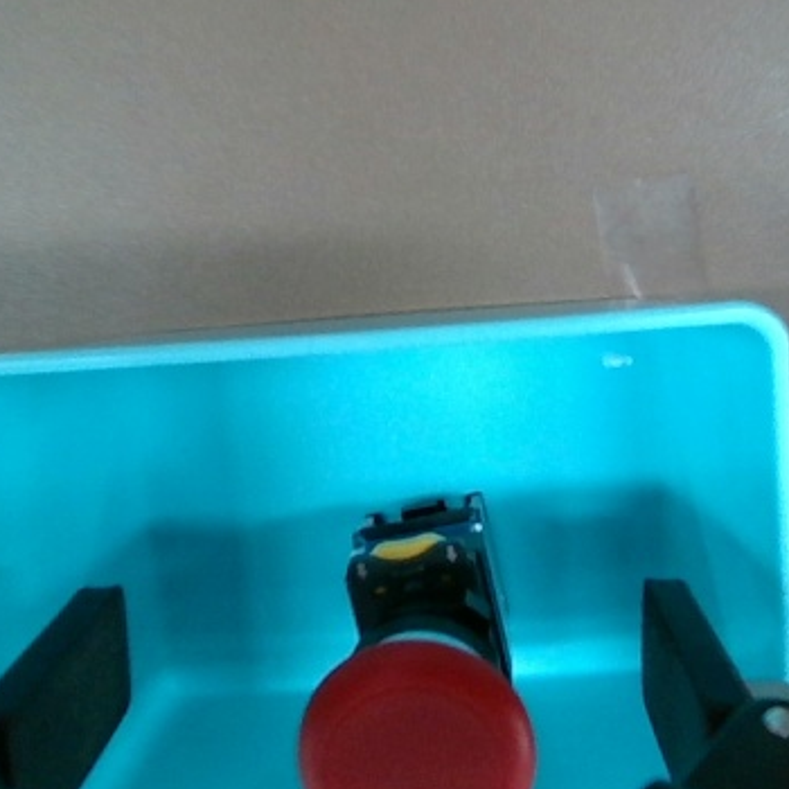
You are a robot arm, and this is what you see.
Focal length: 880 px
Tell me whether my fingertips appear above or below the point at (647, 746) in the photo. Above
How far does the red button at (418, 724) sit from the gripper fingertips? About 1.2 inches
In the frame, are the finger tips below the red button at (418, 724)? No
